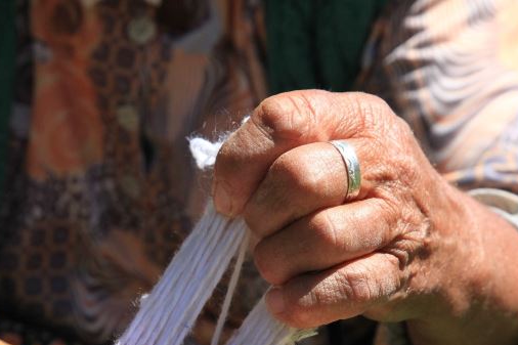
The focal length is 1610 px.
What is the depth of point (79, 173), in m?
0.806
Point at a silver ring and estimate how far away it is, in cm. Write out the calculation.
Position in the image: (349, 168)
Opposite edges: (342, 140), (355, 198)
Size in pixels = sqrt((355 - 342)**2 + (198 - 140)**2) = 59 px
Physical size ~ 2.0 cm
Depth = focal length * physical size / size in pixels = 1610 * 2.0 / 59 = 54.6 cm
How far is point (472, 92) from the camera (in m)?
0.746
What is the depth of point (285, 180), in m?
0.540
